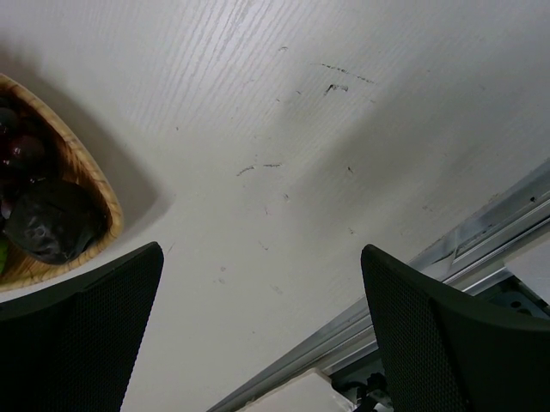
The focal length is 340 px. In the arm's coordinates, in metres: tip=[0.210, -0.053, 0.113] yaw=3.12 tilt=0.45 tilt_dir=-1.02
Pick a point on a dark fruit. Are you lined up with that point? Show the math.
Dark fruit: at (52, 230)
Spot straight below the gripper: (304, 166)
Gap right in the picture ≈ -0.157 m
Gap up in the picture ≈ -0.036 m
Picture right, in the arm's axes = (cos(yaw), sin(yaw)) = (cos(3.12), sin(3.12)) = (-1.000, 0.022)
Picture up, in the arm's axes = (-sin(yaw), cos(yaw)) = (-0.022, -1.000)
Move = gap right * picture right + gap up * picture up = -0.157 * (-1.000, 0.022) + (-0.036) * (-0.022, -1.000) = (0.158, 0.033) m
Goal = tip + move = (0.210, -0.053) + (0.158, 0.033) = (0.368, -0.020) m
Distance to move = sqrt(0.158^2 + 0.033^2) = 0.161 m
Lined up (within 0.02 m)? 0.161 >= 0.02, so no
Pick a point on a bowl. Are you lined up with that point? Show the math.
Bowl: at (58, 206)
Spot straight below the gripper: (304, 166)
Gap right in the picture ≈ -0.160 m
Gap up in the picture ≈ -0.024 m
Picture right, in the arm's axes = (cos(yaw), sin(yaw)) = (cos(3.12), sin(3.12)) = (-1.000, 0.022)
Picture up, in the arm's axes = (-sin(yaw), cos(yaw)) = (-0.022, -1.000)
Move = gap right * picture right + gap up * picture up = -0.160 * (-1.000, 0.022) + (-0.024) * (-0.022, -1.000) = (0.161, 0.020) m
Goal = tip + move = (0.210, -0.053) + (0.161, 0.020) = (0.371, -0.033) m
Distance to move = sqrt(0.161^2 + 0.020^2) = 0.162 m
Lined up (within 0.02 m)? 0.162 >= 0.02, so no
